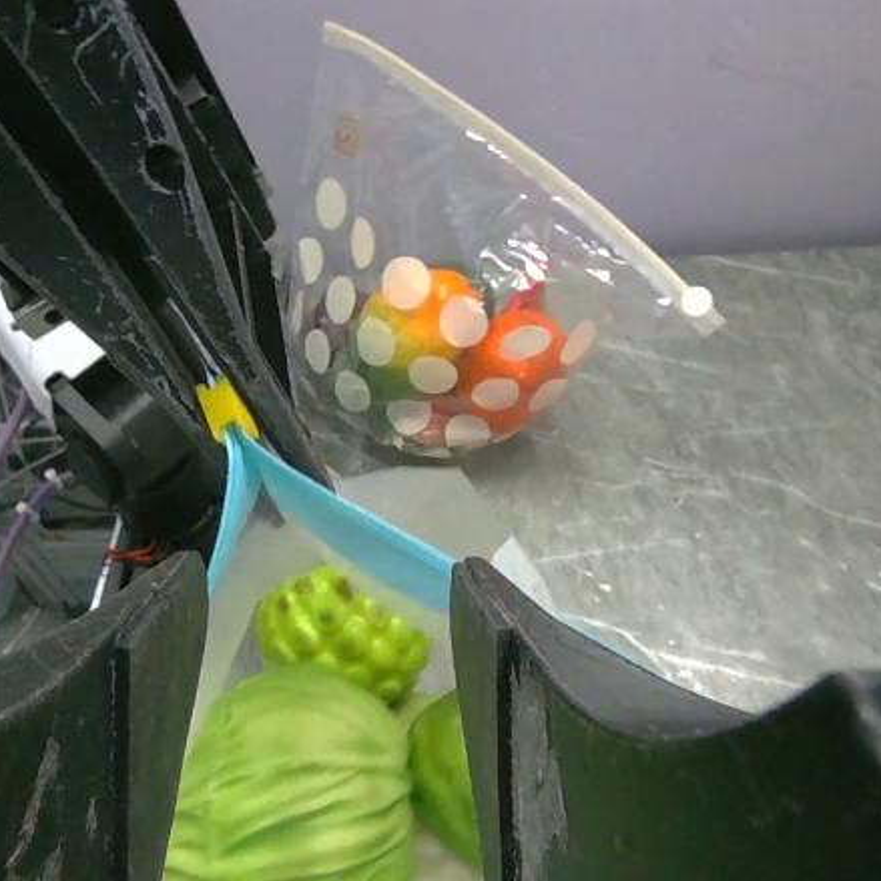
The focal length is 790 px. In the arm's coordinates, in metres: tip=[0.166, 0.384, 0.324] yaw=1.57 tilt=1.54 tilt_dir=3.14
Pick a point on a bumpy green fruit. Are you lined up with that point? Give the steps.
Bumpy green fruit: at (344, 633)
Going straight down, the gripper lands at: (387, 769)
Gap right in the picture ≈ -0.018 m
Gap up in the picture ≈ 0.066 m
Picture right, in the arm's axes = (cos(yaw), sin(yaw)) = (cos(1.57), sin(1.57)) = (0.001, 1.000)
Picture up, in the arm's axes = (-sin(yaw), cos(yaw)) = (-1.000, 0.001)
Move = gap right × picture right + gap up × picture up = -0.018 × (0.001, 1.000) + 0.066 × (-1.000, 0.001) = (-0.066, -0.018) m
Goal = tip + move = (0.166, 0.384) + (-0.066, -0.018) = (0.100, 0.366) m
Distance to move = √((-0.066)² + (-0.018)²) = 0.068 m
Lined up (within 0.02 m)? 0.068 ≥ 0.02, so no
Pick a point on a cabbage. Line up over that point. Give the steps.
Cabbage: at (296, 821)
Going straight down, the gripper lands at: (387, 769)
Gap right in the picture ≈ -0.025 m
Gap up in the picture ≈ -0.018 m
Picture right, in the arm's axes = (cos(yaw), sin(yaw)) = (cos(1.57), sin(1.57)) = (0.001, 1.000)
Picture up, in the arm's axes = (-sin(yaw), cos(yaw)) = (-1.000, 0.001)
Move = gap right × picture right + gap up × picture up = -0.025 × (0.001, 1.000) + (-0.018) × (-1.000, 0.001) = (0.018, -0.025) m
Goal = tip + move = (0.166, 0.384) + (0.018, -0.025) = (0.184, 0.359) m
Distance to move = √(0.018² + (-0.025)²) = 0.031 m
Already lined up (within 0.02 m)? 0.031 ≥ 0.02, so no
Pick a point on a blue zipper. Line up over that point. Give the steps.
Blue zipper: at (346, 528)
Going straight down, the gripper lands at: (387, 769)
Gap right in the picture ≈ -0.001 m
Gap up in the picture ≈ 0.020 m
Picture right, in the arm's axes = (cos(yaw), sin(yaw)) = (cos(1.57), sin(1.57)) = (0.001, 1.000)
Picture up, in the arm's axes = (-sin(yaw), cos(yaw)) = (-1.000, 0.001)
Move = gap right × picture right + gap up × picture up = -0.001 × (0.001, 1.000) + 0.020 × (-1.000, 0.001) = (-0.020, -0.001) m
Goal = tip + move = (0.166, 0.384) + (-0.020, -0.001) = (0.146, 0.383) m
Distance to move = √((-0.020)² + (-0.001)²) = 0.02002 m
Already lined up (within 0.02 m)? 0.02002 ≥ 0.02, so no
